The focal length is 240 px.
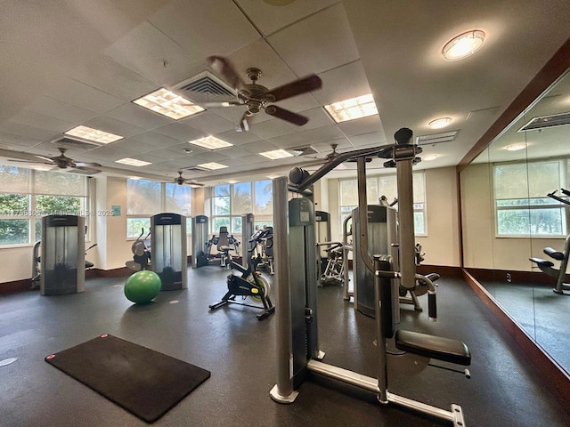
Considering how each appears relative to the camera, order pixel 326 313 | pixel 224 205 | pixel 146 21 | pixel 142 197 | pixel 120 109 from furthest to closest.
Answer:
1. pixel 224 205
2. pixel 142 197
3. pixel 326 313
4. pixel 120 109
5. pixel 146 21

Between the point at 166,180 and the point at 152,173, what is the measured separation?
0.78 m

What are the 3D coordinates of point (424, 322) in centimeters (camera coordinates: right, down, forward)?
(195, 152, 337)

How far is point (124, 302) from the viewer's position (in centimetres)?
454

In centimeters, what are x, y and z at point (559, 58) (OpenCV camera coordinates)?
(215, -121, 189)

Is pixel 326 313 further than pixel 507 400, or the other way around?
pixel 326 313

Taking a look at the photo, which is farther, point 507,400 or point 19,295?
point 19,295

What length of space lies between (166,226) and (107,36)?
4.38 meters

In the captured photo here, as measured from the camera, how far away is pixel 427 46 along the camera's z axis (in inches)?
71.9

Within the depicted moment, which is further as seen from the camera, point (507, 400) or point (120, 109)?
point (120, 109)

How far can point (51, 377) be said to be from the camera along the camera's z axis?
2.31 metres

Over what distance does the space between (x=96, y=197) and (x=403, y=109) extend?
7.90 meters

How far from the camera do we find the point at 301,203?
7.46 ft

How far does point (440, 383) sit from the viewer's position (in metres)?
2.13

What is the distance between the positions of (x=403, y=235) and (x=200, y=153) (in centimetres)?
461

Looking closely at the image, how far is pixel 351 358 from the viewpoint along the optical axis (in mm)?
2494

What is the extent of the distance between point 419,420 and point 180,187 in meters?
8.89

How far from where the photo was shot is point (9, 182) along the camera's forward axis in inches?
213

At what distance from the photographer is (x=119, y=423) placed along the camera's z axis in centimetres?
176

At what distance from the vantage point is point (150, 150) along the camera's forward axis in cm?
477

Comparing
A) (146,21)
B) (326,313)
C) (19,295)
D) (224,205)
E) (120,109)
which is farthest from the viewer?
(224,205)

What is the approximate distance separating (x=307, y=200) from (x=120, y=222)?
22.0 feet

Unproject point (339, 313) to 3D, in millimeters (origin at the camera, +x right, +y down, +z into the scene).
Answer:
(850, 1554, 3746)
